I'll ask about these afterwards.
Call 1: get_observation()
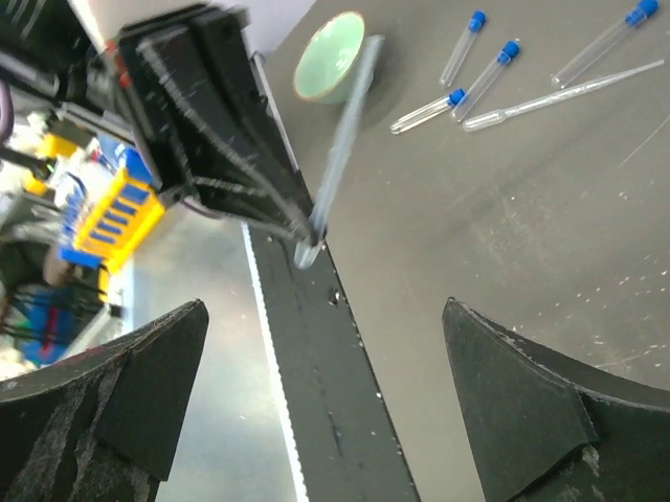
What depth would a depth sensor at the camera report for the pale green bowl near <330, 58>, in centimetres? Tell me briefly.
Its depth is about 53.3 cm.
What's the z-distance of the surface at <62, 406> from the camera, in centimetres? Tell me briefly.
The camera is 6.8 cm from the surface at <62, 406>.
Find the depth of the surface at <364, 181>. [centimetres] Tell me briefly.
Maybe 48.0 cm.
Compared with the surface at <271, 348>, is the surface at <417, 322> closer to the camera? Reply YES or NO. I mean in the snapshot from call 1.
YES.
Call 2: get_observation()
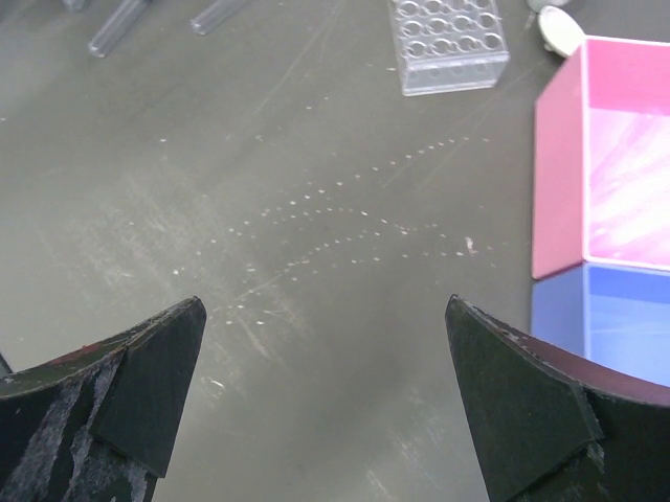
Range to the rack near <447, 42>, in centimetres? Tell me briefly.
I'd estimate 30.7 cm.
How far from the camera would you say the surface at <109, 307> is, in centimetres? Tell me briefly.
Looks like 30.2 cm.
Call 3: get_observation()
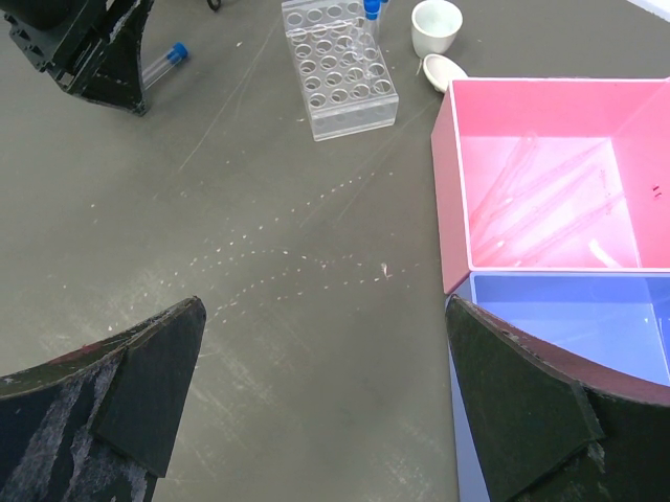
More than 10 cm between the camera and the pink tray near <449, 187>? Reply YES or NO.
YES.
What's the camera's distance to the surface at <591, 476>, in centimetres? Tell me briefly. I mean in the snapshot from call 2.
That's 6.9 cm.
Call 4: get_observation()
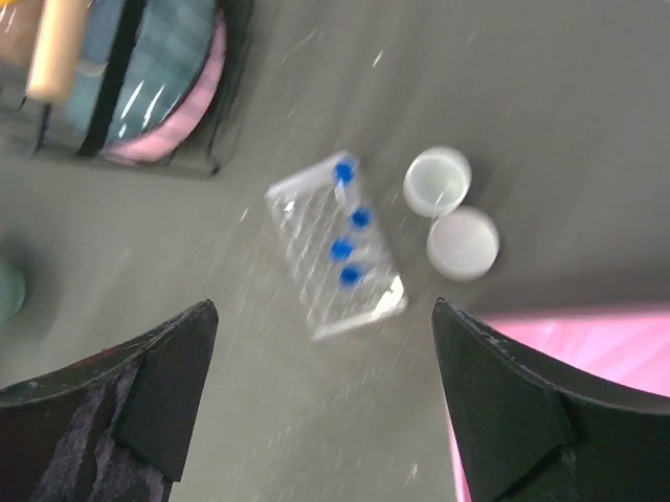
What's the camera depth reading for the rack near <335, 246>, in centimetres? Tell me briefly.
The depth is 26.8 cm.
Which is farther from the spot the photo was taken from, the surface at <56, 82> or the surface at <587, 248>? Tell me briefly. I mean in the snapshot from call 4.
Looks like the surface at <587, 248>.
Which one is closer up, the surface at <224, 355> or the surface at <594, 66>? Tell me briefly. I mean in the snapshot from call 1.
The closer one is the surface at <594, 66>.
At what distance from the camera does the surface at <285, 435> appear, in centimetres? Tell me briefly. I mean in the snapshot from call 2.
Around 27.8 cm.
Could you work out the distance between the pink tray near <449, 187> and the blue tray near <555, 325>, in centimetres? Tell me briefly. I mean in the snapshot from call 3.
The distance is about 13.2 cm.
